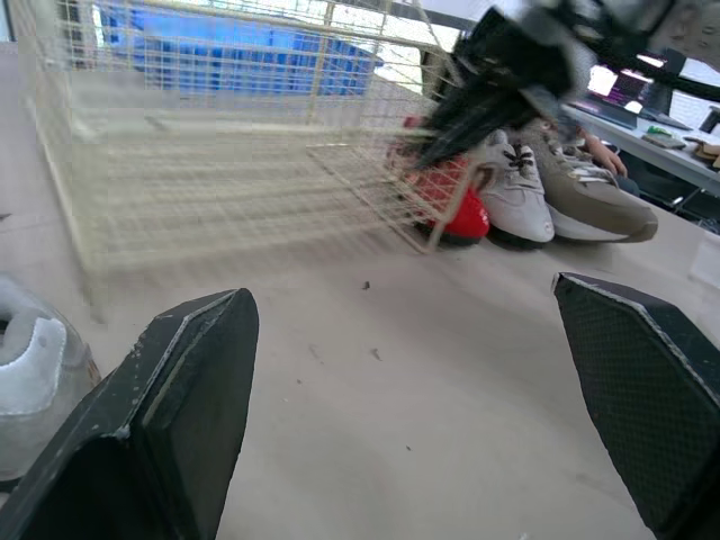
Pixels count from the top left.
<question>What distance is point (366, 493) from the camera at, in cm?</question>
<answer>It's 18.1 centimeters away.</answer>
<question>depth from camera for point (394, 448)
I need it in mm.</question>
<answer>Looks like 202 millimeters.</answer>
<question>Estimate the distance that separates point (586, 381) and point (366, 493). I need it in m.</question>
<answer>Roughly 0.123 meters.</answer>
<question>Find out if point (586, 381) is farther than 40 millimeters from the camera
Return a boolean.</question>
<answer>true</answer>
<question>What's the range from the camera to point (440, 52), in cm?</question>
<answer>About 28.4 centimeters.</answer>
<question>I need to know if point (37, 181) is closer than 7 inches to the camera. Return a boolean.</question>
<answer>false</answer>
